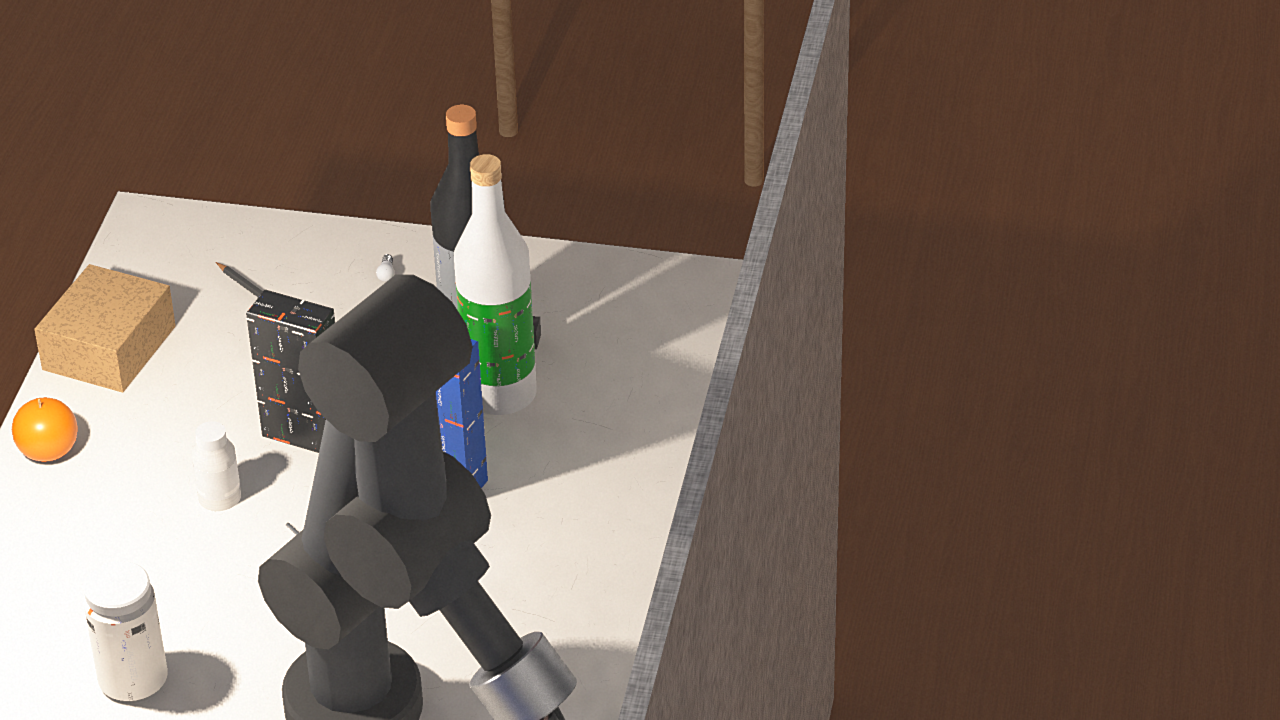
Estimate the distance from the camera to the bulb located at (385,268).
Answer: roughly 3.69 m
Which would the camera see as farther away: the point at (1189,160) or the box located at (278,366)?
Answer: the point at (1189,160)
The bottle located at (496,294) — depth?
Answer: roughly 3.43 m
